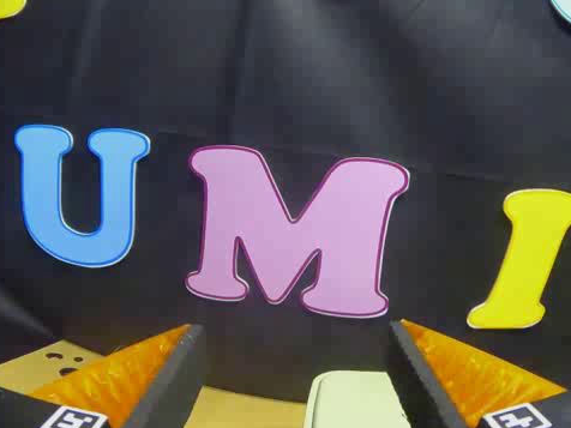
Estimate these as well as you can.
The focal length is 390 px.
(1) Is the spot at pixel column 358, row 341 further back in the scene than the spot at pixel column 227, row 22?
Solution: Yes
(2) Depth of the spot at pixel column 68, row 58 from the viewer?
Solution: Approx. 61.2 centimetres
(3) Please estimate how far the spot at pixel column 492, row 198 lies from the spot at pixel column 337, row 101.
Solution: Approx. 29.9 centimetres
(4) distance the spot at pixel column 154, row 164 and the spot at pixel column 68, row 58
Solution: Approx. 30.6 centimetres
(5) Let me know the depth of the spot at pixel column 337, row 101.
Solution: Approx. 57.0 centimetres
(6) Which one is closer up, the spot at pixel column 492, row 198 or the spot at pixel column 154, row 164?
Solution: The spot at pixel column 492, row 198
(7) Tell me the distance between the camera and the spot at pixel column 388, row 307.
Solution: Approx. 62.5 centimetres
